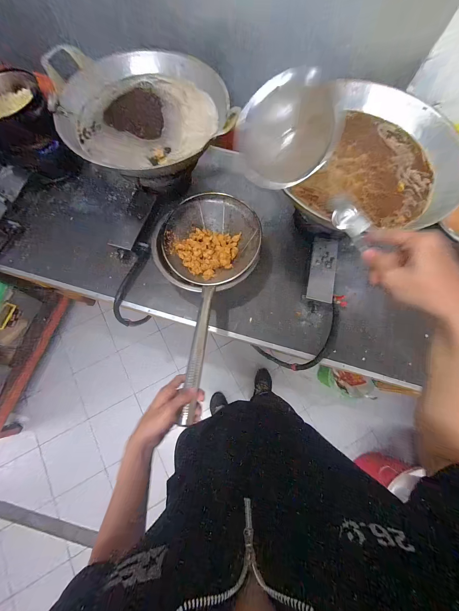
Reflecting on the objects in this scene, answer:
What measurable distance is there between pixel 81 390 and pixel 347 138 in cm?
187.2

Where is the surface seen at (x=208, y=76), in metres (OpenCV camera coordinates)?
(-0.068, -0.749, 0.741)

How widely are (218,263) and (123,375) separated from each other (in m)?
1.245

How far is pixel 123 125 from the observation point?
0.700 m

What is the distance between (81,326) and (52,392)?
1.426 feet

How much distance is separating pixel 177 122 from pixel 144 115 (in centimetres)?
10.9

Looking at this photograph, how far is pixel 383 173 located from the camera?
2.196 feet

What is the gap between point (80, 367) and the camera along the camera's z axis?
5.213ft

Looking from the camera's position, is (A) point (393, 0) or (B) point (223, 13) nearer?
(A) point (393, 0)

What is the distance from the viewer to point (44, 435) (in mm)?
1387

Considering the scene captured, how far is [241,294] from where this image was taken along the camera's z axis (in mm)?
805

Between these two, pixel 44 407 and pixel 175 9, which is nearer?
pixel 175 9

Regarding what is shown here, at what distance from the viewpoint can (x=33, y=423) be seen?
137.3cm

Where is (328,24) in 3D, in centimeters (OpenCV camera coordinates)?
(32.8, -92.8, 74.9)

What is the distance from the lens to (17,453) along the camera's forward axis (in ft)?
4.338

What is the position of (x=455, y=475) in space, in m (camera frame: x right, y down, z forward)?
(0.288, 0.217, 0.289)

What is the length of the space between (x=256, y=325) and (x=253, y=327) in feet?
0.043

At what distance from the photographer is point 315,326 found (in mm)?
766

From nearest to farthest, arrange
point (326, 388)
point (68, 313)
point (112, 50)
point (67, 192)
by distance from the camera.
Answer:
point (112, 50)
point (67, 192)
point (326, 388)
point (68, 313)

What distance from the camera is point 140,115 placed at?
703 mm

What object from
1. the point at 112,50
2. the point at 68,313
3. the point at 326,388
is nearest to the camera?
the point at 112,50

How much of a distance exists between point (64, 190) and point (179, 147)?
1.761 ft
